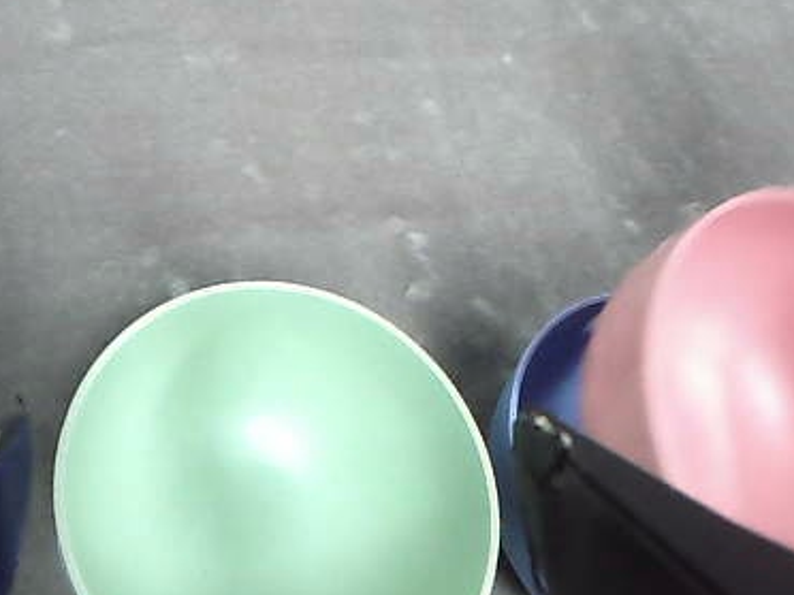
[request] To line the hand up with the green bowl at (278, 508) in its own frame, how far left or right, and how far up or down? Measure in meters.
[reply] 0.001 m to the right / 0.158 m down
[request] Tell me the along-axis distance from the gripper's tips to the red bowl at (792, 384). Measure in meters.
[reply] 0.193 m
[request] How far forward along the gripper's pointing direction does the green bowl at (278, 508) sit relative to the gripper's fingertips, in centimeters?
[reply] 20.5 cm
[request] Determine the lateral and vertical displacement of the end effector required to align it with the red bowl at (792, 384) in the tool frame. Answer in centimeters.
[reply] 18.5 cm to the right / 9.6 cm down
